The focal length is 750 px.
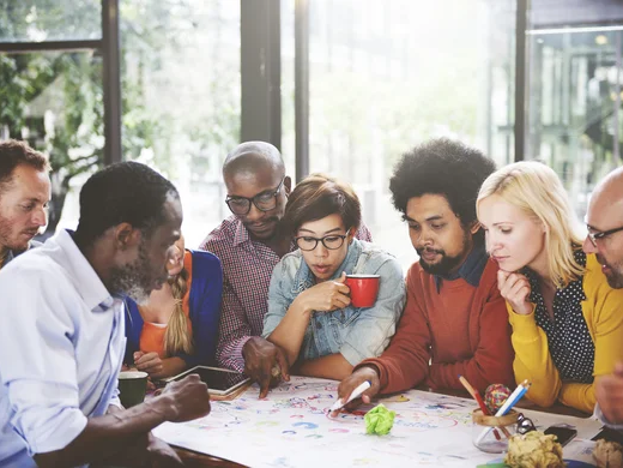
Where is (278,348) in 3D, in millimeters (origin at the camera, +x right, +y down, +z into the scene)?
(-109, 380, 2505)

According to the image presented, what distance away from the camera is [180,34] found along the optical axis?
4887 mm

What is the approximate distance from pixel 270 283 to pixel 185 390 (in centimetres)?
101

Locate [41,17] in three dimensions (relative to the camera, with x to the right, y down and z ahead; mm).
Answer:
(-1637, -1310, 4590)

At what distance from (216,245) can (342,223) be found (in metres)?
0.73

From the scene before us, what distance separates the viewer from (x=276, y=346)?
2.54 meters

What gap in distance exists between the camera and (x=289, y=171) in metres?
4.30

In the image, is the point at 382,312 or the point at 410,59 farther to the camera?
the point at 410,59

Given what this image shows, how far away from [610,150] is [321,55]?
2.10 meters

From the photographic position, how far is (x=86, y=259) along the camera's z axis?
1.81 meters

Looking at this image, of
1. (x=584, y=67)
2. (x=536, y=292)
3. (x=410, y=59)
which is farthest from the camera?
(x=584, y=67)

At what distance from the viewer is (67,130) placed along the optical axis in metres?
4.72

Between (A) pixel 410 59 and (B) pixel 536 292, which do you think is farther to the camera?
(A) pixel 410 59

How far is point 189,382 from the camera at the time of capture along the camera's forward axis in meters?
1.90

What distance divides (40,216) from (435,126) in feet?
7.17

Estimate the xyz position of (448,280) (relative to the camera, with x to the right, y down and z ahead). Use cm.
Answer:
(46, 16, 254)

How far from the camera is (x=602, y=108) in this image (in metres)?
5.12

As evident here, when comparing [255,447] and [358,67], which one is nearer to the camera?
[255,447]

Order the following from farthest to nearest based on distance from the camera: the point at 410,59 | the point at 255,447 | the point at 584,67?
the point at 584,67 → the point at 410,59 → the point at 255,447

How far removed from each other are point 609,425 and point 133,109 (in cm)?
377

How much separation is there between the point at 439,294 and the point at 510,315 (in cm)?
32

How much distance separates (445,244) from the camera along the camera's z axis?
2486mm

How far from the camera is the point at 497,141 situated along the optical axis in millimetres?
3845
